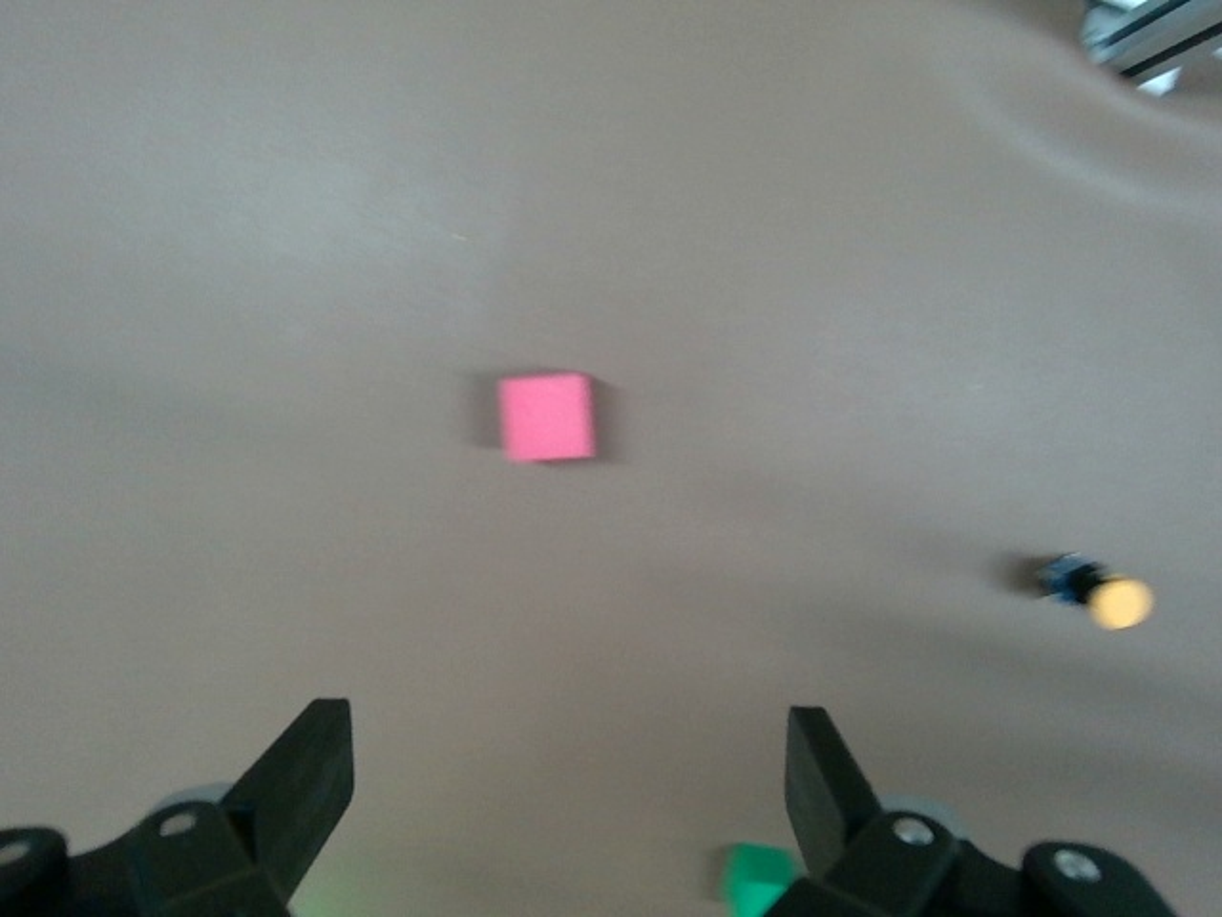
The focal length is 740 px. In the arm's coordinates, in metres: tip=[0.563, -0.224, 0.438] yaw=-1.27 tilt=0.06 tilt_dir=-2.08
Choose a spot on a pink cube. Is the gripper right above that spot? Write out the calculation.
Pink cube: pixel (545, 409)
Going straight down, the gripper lands at: (583, 472)
Error right in the image ≈ -0.026 m
Error up in the image ≈ 0.055 m
Image right, in the arm's axes = (cos(yaw), sin(yaw)) = (cos(-1.27), sin(-1.27)) = (0.296, -0.955)
Image up, in the arm's axes = (-sin(yaw), cos(yaw)) = (0.955, 0.296)
Move = error right × image right + error up × image up = -0.026 × (0.296, -0.955) + 0.055 × (0.955, 0.296) = (0.045, 0.041) m
Goal = tip + move = (0.563, -0.224) + (0.045, 0.041) = (0.608, -0.183) m
Length of the move = √(0.045² + 0.041²) = 0.061 m
Lined up (within 0.02 m)? 0.061 ≥ 0.02, so no
